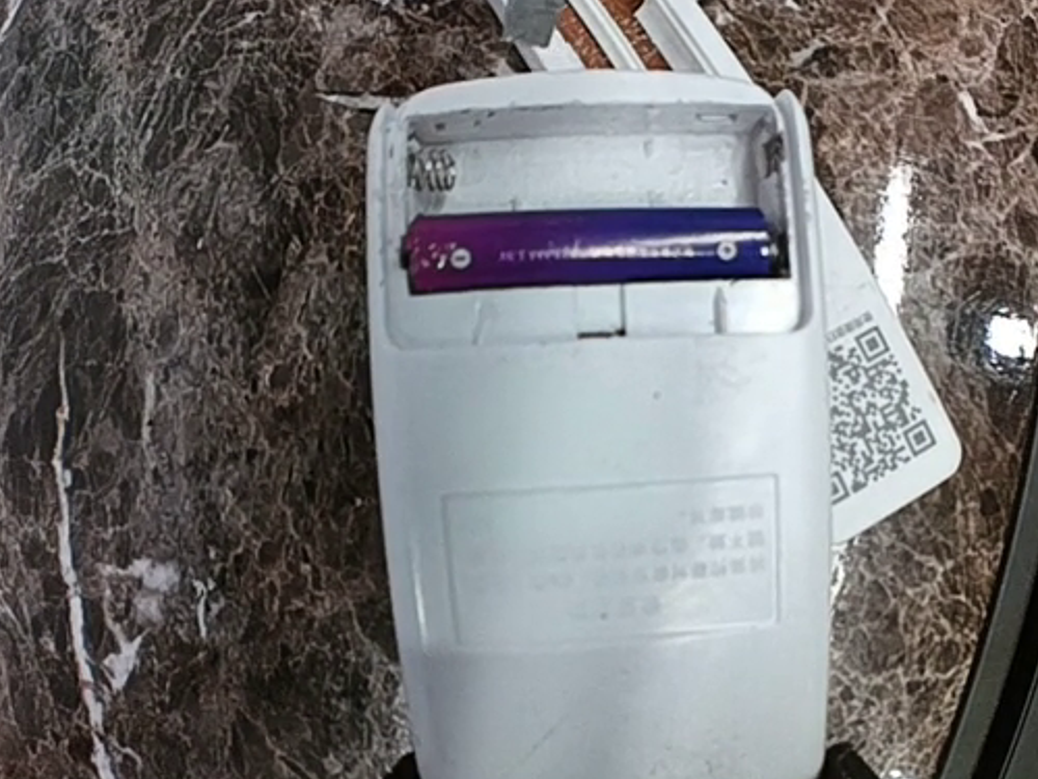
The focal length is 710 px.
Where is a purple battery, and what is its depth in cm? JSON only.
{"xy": [461, 252], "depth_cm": 8.0}
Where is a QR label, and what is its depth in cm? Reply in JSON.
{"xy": [883, 433], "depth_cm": 12.4}
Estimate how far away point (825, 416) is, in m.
0.081
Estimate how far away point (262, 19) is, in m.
0.155
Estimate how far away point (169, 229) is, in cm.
15.2
